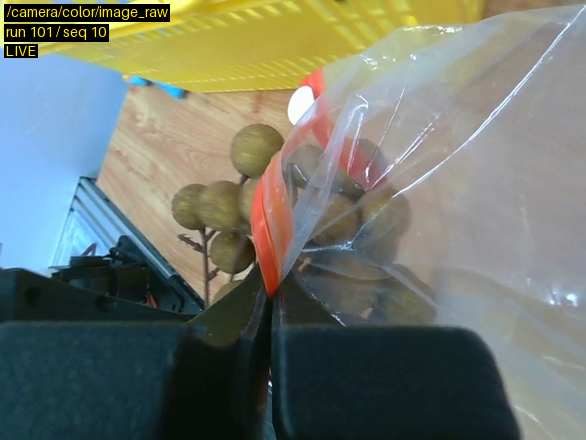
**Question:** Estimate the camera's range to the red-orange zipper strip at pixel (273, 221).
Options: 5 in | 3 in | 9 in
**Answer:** 5 in

